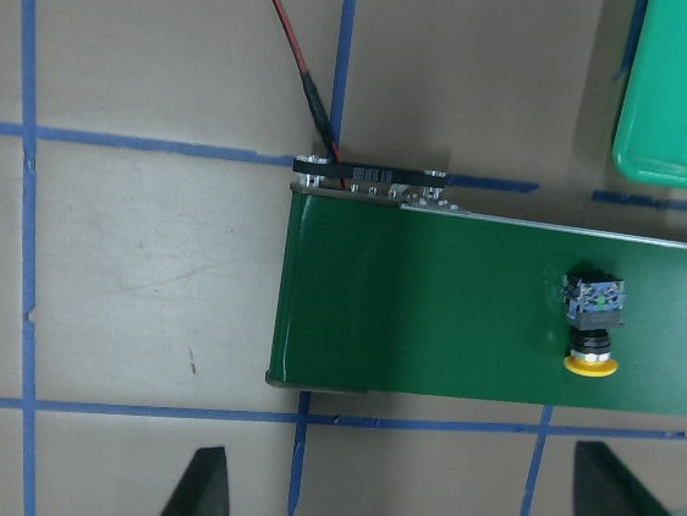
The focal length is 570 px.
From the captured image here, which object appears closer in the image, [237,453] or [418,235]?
[418,235]

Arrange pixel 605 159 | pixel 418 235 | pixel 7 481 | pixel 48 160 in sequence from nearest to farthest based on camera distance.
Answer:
pixel 418 235, pixel 48 160, pixel 605 159, pixel 7 481

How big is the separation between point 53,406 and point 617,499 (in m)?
0.497

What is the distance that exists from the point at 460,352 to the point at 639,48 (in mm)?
281

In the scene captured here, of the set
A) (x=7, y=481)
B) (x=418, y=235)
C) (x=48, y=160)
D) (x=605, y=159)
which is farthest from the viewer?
(x=7, y=481)

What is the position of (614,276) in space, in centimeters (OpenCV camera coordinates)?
(20.9, 1.5, 43.4)

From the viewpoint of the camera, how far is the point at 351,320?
420 millimetres

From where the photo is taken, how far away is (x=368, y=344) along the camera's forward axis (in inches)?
16.78

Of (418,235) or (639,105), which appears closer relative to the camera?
(418,235)

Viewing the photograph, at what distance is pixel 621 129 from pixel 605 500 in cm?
40.6

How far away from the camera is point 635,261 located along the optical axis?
0.433m

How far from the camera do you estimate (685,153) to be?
48.0 centimetres

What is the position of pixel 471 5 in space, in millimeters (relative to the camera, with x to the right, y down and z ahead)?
(99, -197, 438)

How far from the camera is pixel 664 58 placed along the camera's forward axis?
1.502ft

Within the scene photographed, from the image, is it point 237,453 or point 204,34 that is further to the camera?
point 237,453

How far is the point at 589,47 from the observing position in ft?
1.494

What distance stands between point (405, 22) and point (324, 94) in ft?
0.273

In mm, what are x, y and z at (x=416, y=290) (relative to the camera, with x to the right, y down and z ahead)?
(54, 24, 420)

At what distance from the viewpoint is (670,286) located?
17.41 inches

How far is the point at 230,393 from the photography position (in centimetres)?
51.0

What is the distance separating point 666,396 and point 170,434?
1.406 ft

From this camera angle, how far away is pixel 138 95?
0.434m

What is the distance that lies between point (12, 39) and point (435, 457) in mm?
501
